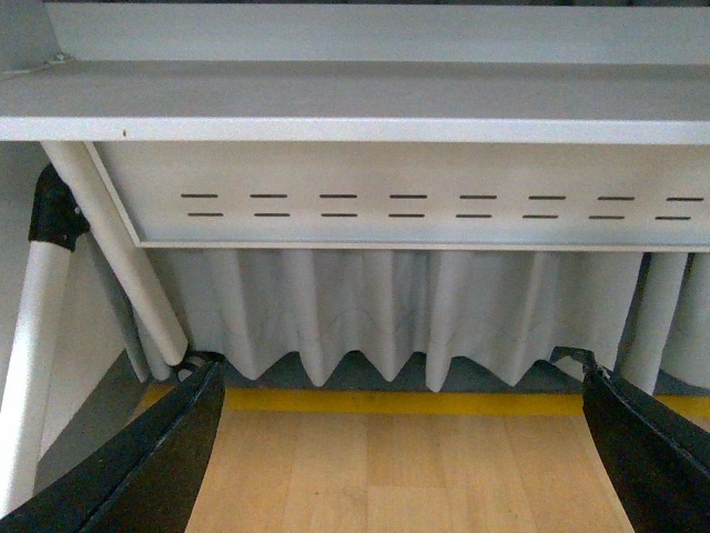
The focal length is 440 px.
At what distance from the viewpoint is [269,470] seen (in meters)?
0.70

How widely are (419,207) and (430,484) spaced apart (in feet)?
1.40

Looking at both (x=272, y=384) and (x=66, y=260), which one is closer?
(x=66, y=260)

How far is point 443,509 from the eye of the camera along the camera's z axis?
650 mm

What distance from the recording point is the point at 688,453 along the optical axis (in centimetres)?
7.0

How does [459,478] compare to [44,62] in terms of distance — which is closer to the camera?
[44,62]

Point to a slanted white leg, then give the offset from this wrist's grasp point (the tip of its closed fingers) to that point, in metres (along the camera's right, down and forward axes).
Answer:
(111, 243), offset (-0.333, -0.060, 0.484)

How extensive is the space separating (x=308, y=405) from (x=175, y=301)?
300 millimetres

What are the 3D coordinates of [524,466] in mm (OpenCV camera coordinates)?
(273, 312, 707)

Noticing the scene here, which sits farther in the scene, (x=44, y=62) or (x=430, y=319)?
(x=430, y=319)

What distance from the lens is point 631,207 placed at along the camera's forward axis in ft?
1.99

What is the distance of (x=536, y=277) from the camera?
682mm

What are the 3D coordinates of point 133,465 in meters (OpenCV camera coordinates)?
(-0.034, 0.030, 0.068)

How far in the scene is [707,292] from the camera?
0.68 metres

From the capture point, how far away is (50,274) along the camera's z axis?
1.716 feet

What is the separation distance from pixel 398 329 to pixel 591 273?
12.75 inches

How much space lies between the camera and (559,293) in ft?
2.44

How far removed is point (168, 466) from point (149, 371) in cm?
85.2
